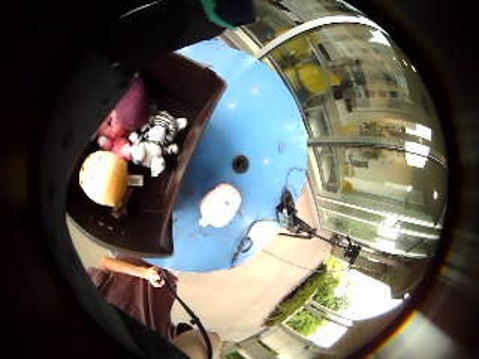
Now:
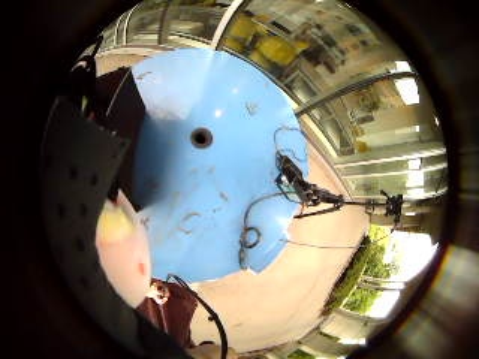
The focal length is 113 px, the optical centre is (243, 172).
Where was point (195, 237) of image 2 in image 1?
[209, 238]
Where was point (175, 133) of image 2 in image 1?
[222, 152]
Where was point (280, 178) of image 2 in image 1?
[281, 209]
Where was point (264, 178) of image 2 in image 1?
[269, 205]
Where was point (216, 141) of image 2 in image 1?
[250, 170]
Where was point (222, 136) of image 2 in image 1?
[255, 167]
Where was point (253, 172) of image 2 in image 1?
[264, 199]
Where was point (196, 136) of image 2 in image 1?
[237, 162]
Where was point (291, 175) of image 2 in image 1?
[289, 210]
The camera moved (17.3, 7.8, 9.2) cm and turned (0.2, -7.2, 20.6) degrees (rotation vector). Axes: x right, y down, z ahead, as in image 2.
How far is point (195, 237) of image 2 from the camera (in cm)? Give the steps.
Match in image 1: (209, 238)
Lens distortion: too large to triangulate
Estimated depth ≈ 31.5 cm
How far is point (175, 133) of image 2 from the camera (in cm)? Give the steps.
Match in image 1: (222, 152)
Lens distortion: too large to triangulate
Estimated depth ≈ 32.4 cm
